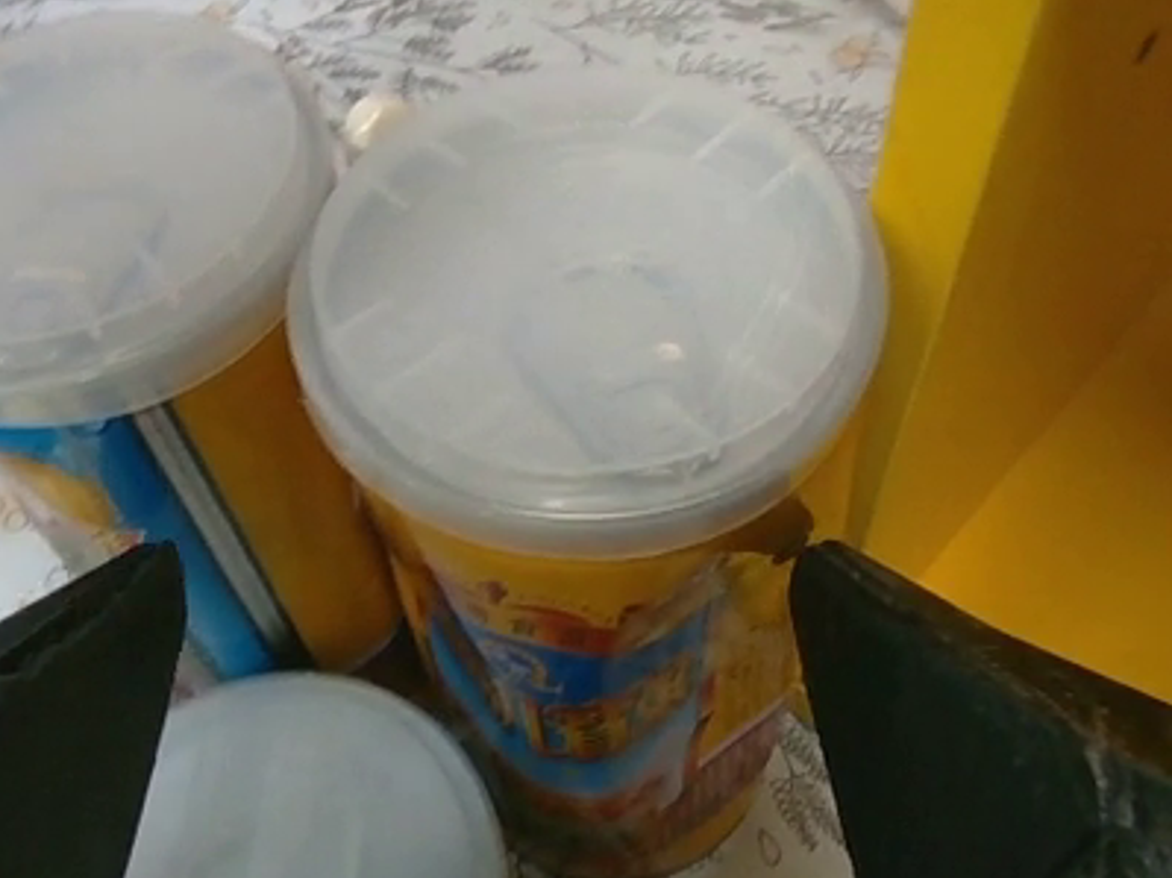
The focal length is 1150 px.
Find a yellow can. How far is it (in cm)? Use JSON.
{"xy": [586, 300], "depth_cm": 12.5}
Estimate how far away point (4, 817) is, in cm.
9.7
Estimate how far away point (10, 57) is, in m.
0.157
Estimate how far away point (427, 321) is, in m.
0.125
